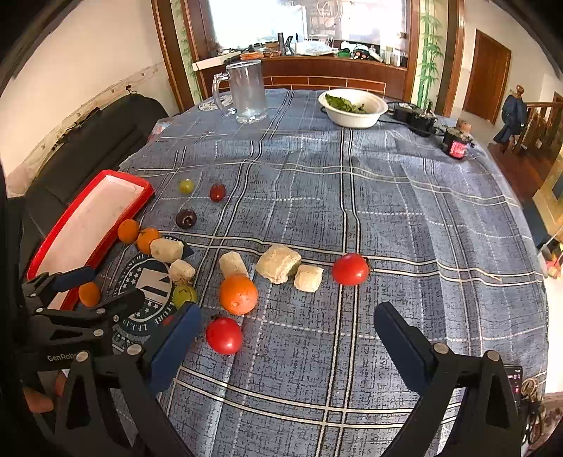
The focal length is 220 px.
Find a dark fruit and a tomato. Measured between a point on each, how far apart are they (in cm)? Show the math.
Dark fruit: pixel (186, 218), depth ≈ 25.4 cm
Tomato: pixel (350, 270), depth ≈ 19.2 cm
Gap in the image plane ≈ 19.5 cm
Depth gap = 25.4 − 19.2 = 6.2 cm
Straight-line distance = √(gap in the image plane² + depth gap²) = √(19.5² + 6.2²) = 20.5 cm
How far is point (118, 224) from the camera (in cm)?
24.9
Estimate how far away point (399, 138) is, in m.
0.363
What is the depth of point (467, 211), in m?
0.248
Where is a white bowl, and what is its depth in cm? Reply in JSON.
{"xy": [374, 103], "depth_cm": 38.6}
